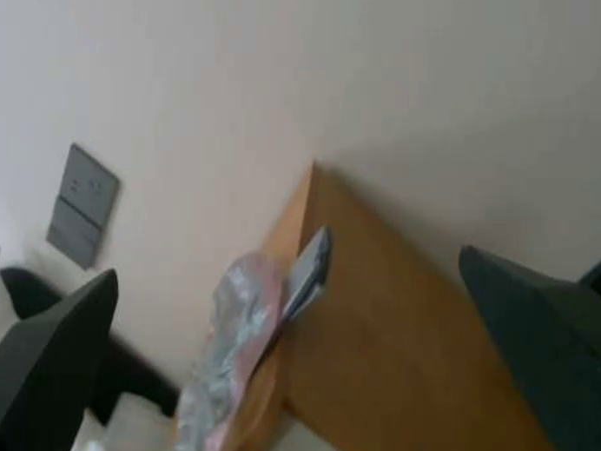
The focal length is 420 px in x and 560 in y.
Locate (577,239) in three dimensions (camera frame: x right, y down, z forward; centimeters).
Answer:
(38.6, 1.5, 62.9)

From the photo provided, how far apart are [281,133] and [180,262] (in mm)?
263

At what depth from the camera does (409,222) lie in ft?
2.122

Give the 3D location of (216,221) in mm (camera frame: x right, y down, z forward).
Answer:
(-139, -5, 682)

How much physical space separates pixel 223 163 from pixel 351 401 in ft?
1.165

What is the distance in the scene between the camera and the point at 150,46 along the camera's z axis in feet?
1.903

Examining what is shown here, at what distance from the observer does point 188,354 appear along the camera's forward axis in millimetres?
807

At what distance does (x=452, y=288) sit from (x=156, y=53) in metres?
0.512

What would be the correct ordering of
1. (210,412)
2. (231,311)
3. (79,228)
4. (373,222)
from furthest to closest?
1. (79,228)
2. (373,222)
3. (231,311)
4. (210,412)

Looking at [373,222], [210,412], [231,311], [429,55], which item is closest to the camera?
[210,412]

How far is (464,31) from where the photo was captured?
0.534 meters

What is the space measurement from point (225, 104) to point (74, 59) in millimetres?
237

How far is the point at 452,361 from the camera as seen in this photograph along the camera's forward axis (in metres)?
0.547

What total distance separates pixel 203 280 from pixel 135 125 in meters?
0.230

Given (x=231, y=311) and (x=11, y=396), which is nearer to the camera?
(x=11, y=396)

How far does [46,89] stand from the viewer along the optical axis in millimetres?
623

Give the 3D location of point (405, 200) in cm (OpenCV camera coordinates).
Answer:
(15.0, -2.7, 63.2)

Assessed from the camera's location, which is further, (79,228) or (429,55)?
(79,228)

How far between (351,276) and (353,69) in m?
0.207

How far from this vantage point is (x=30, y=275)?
30.33 inches

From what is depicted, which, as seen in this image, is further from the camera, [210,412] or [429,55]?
[429,55]

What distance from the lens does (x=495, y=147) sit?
58.8 centimetres

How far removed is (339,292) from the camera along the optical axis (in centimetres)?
47.2
